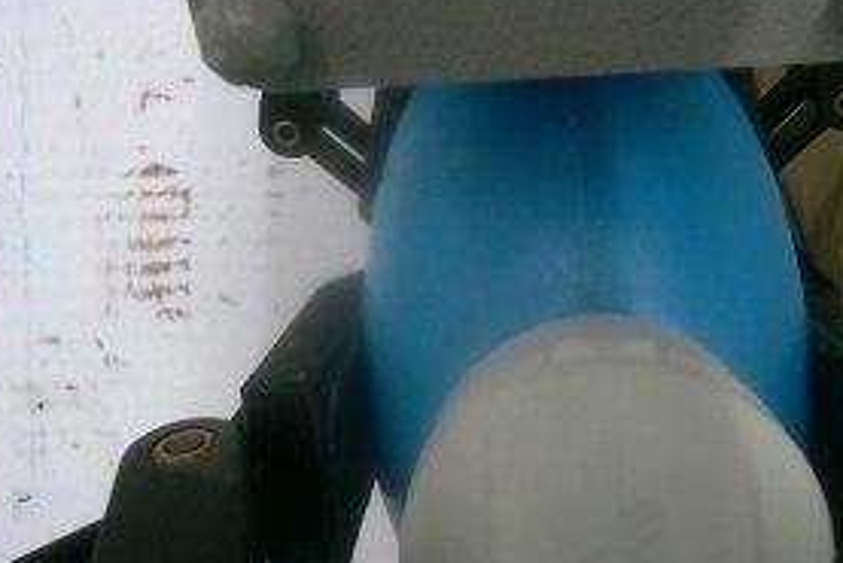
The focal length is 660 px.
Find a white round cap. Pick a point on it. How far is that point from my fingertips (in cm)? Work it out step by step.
Where the fingertips would meet: at (559, 318), depth ≈ 11.4 cm
White round cap: at (616, 515), depth ≈ 5.5 cm
Ahead = object depth − fingertip depth = 5.5 − 11.4 = -5.9 cm
Right of the fingertips ≈ 0.0 cm
Down from the fingertips ≈ 1.3 cm
Straight-line distance = √(ahead² + right² + down²) = √((-5.9)² + 0.0² + 1.3²) = 6.0 cm
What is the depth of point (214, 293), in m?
0.311
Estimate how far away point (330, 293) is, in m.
0.093
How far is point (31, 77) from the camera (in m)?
0.301
